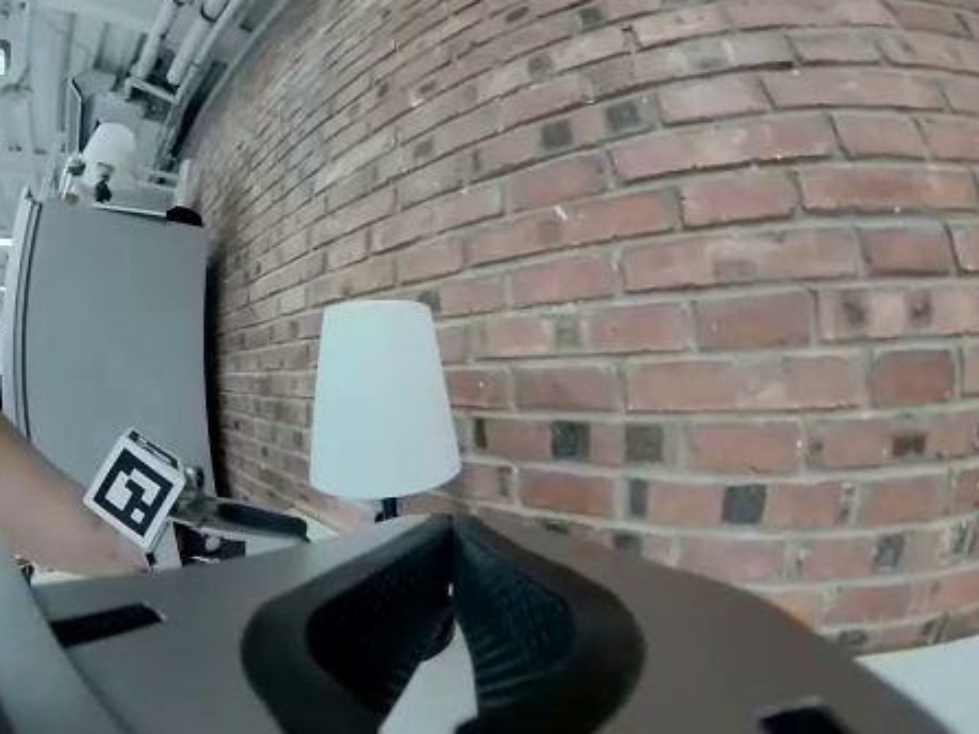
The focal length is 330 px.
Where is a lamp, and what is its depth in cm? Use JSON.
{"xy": [384, 428], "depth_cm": 28.7}
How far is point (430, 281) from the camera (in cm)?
45.6
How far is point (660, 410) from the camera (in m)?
0.289
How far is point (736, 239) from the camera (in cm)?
24.4
